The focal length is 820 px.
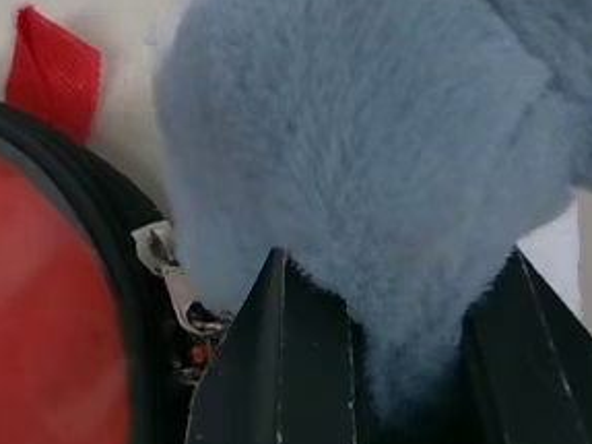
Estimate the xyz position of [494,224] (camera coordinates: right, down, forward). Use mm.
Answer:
(17, 0, 71)

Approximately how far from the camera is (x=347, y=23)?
0.237ft

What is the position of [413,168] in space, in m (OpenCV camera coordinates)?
(0.010, -0.005, 0.070)

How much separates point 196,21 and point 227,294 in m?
0.028

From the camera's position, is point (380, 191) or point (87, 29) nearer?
point (380, 191)

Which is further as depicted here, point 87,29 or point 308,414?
point 87,29

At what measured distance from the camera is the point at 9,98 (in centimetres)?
19.2

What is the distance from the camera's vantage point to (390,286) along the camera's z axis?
70mm

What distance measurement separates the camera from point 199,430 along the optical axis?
0.217 feet

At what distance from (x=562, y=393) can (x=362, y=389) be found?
16 mm

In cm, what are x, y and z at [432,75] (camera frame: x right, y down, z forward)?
(1.2, -1.3, 7.0)

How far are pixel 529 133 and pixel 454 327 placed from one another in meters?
0.018

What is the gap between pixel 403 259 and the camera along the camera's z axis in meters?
0.070

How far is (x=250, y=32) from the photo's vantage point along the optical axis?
0.076 metres

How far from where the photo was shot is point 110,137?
7.33 inches

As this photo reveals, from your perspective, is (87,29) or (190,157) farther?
(87,29)

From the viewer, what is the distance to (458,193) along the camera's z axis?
0.070m

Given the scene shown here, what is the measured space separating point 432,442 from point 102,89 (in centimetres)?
14.0

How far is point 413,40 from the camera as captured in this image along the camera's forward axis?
7.0 centimetres

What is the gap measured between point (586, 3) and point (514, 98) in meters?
0.011
